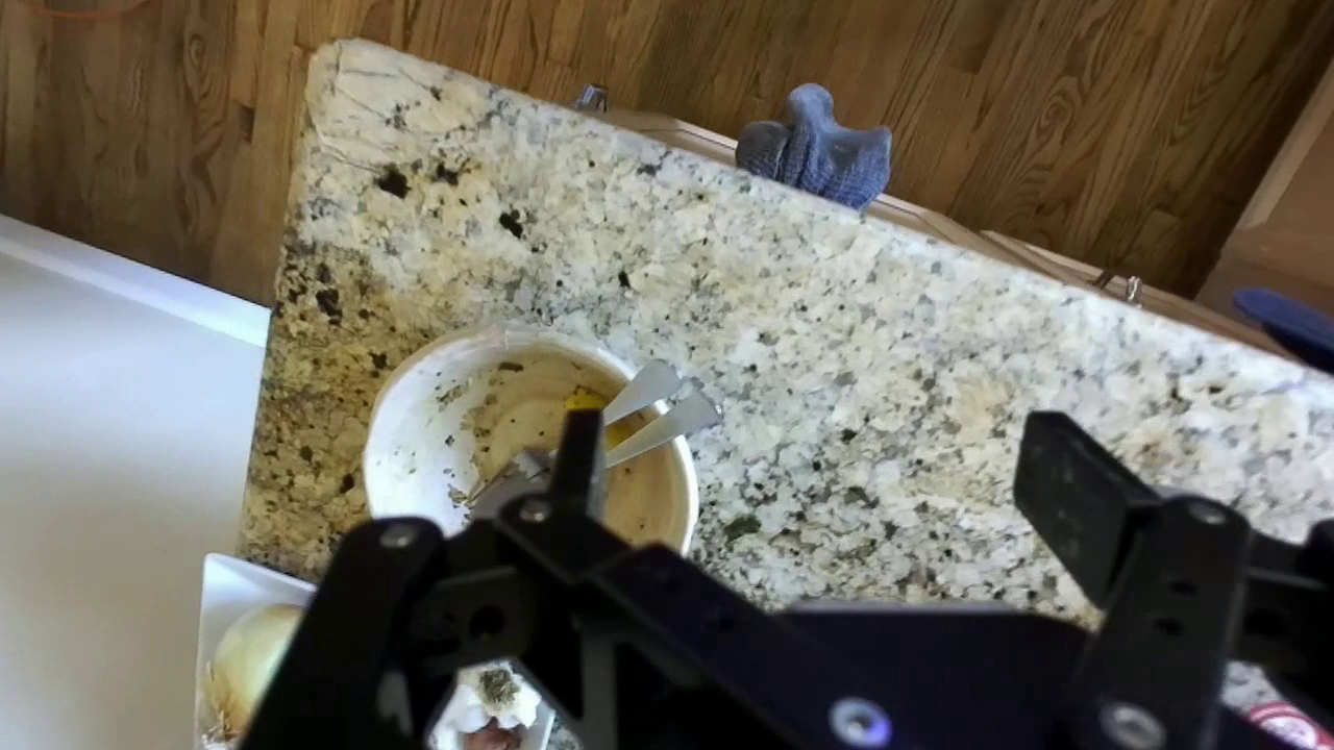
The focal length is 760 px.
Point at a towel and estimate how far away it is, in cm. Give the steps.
Location: (816, 157)
Edge pixels: (761, 121), (891, 166)
Apparent span = √((891 − 761)² + (166 − 121)²) = 138 px
Physical span ≈ 10.5 cm
Depth = focal length × physical span / apparent span = 760 × 10.5 / 138 = 57.8 cm
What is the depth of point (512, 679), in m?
0.521
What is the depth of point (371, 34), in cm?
137.7
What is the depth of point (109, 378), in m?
1.241
